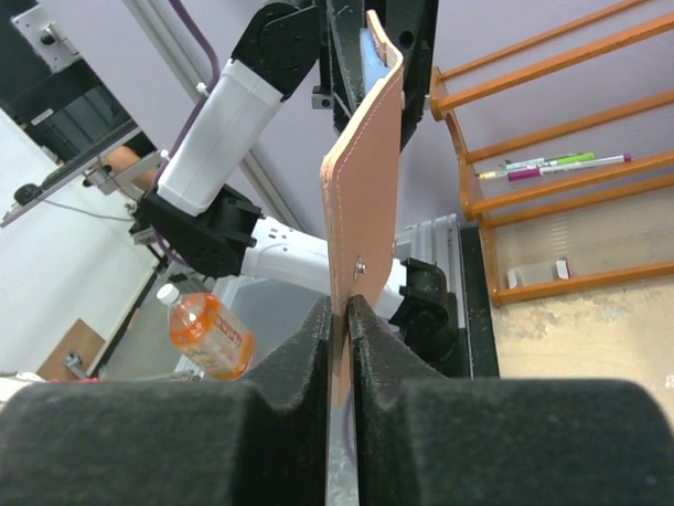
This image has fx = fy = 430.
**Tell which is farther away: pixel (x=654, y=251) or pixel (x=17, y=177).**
pixel (x=17, y=177)

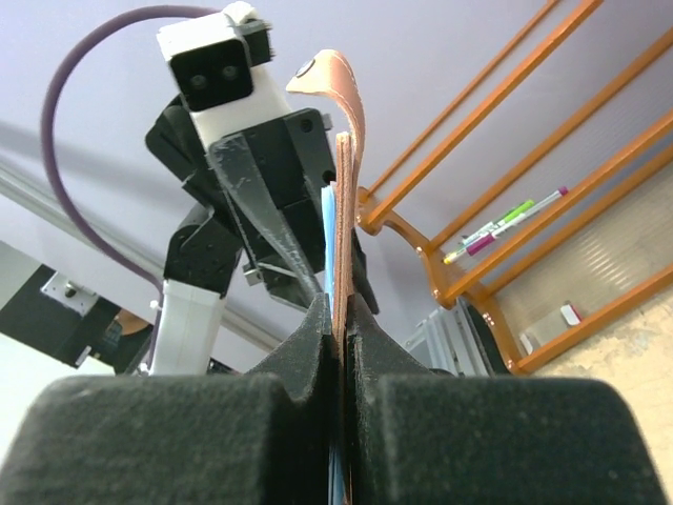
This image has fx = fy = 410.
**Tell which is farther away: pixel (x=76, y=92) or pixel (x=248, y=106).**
pixel (x=76, y=92)

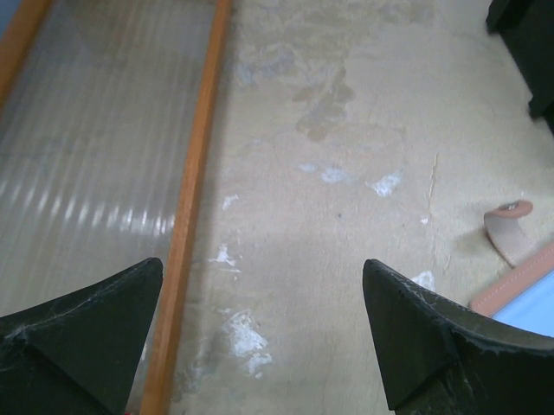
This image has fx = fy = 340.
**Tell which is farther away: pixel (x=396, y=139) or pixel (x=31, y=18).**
pixel (x=31, y=18)

